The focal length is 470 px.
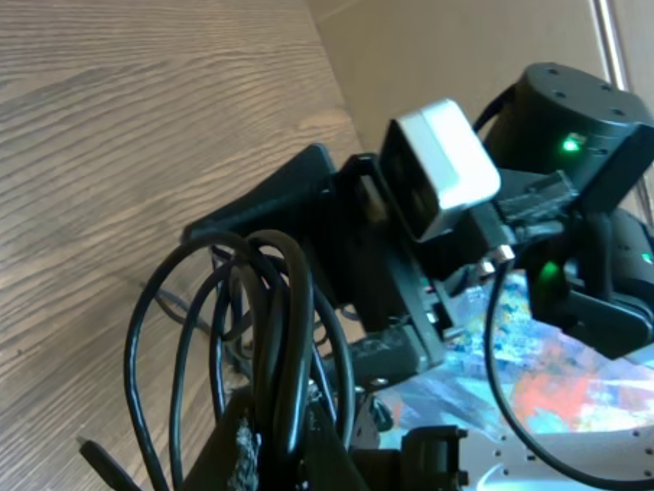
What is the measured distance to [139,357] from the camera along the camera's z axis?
0.364 meters

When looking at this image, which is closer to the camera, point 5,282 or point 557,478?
point 5,282

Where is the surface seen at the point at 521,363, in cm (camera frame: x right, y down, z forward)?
(41.1, 25.1, 103.1)

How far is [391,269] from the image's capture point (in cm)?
21.2

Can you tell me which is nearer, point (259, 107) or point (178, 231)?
point (178, 231)

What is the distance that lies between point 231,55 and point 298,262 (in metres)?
0.568

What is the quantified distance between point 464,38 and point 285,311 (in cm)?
88.0

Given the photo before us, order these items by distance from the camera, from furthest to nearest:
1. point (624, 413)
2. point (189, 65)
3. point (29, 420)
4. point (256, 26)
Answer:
point (624, 413) → point (256, 26) → point (189, 65) → point (29, 420)

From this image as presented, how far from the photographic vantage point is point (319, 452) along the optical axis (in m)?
0.068

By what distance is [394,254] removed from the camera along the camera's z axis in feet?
0.709

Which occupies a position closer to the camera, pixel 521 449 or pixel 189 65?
pixel 521 449

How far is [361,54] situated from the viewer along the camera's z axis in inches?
35.77

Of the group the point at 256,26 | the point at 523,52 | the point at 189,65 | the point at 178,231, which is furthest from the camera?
the point at 523,52

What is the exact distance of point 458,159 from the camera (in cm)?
17.0

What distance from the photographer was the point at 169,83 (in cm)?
47.8

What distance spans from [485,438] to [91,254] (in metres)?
0.406

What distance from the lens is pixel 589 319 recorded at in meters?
0.264

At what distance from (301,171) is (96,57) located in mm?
288

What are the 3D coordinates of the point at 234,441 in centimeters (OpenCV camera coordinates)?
(-1.4, 3.0, 7.0)

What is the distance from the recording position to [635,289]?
26.0cm

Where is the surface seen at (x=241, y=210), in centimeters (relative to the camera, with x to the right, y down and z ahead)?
(-3.9, -1.6, 21.3)

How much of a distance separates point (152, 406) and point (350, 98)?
743 millimetres

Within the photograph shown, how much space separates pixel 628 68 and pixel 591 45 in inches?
2.78
